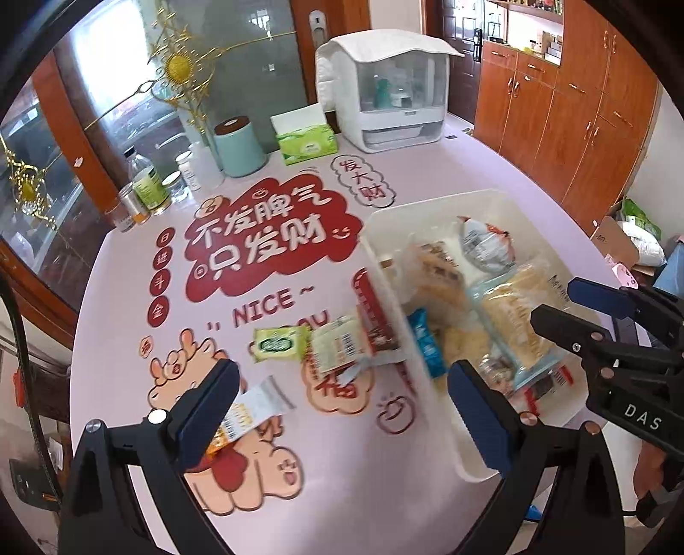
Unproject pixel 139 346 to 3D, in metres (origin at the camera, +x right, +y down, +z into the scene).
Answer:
(-0.340, 0.095, 0.341)

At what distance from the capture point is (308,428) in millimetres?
266

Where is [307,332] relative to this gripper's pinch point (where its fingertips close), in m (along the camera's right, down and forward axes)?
(-0.041, 0.019, 0.193)

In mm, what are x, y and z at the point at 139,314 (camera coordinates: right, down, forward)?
(-367, 46, 376)

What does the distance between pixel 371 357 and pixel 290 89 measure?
0.671 metres

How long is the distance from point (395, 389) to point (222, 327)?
0.819 feet

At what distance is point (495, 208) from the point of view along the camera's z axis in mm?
347

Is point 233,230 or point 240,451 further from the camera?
point 233,230

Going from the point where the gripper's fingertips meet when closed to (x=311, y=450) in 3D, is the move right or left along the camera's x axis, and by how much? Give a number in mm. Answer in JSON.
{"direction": "left", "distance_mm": 32}

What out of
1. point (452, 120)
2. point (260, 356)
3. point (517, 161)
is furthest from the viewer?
point (452, 120)

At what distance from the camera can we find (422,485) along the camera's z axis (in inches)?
8.50

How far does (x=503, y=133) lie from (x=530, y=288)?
204.7 centimetres

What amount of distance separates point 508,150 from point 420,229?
1.985m

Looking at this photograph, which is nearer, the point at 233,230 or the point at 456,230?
the point at 456,230

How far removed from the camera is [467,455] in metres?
0.223

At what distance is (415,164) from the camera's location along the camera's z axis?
52.2 cm

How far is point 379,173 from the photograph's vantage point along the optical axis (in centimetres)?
50.8

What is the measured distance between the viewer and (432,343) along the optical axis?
26.2 cm

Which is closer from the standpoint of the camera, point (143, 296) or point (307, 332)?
point (307, 332)

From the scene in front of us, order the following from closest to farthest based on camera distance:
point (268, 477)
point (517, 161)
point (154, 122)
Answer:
1. point (268, 477)
2. point (154, 122)
3. point (517, 161)

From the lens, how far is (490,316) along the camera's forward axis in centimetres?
27.2

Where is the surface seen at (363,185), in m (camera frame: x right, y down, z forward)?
(0.046, -0.207, 0.491)

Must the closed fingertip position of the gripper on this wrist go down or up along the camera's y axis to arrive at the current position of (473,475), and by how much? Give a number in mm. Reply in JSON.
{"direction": "down", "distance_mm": 116}

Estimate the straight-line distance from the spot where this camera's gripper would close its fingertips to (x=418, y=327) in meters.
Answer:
0.158

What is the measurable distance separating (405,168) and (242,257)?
0.382 metres

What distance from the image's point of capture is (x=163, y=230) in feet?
1.636

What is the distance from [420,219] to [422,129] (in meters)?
0.360
